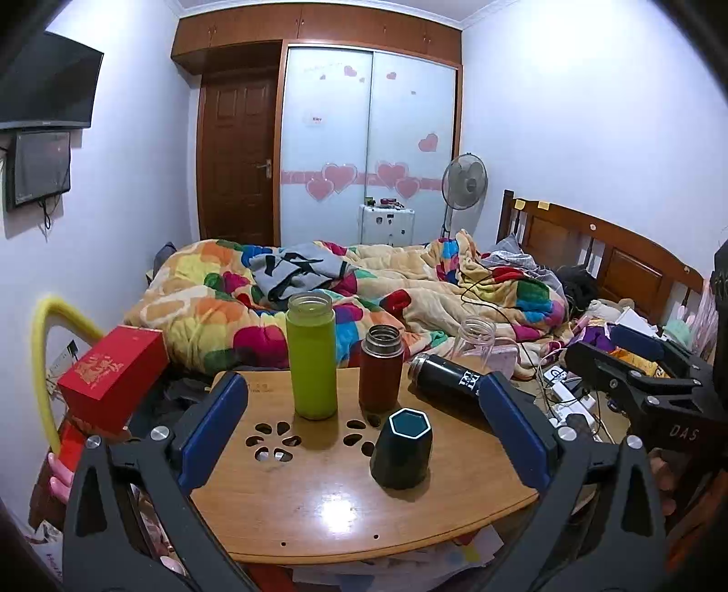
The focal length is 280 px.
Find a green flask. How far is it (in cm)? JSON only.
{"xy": [309, 317], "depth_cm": 32.0}
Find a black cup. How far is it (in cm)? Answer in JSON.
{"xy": [398, 465], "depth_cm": 26.4}
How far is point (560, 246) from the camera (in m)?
1.239
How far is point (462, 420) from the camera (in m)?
0.386
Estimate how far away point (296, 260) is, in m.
0.970
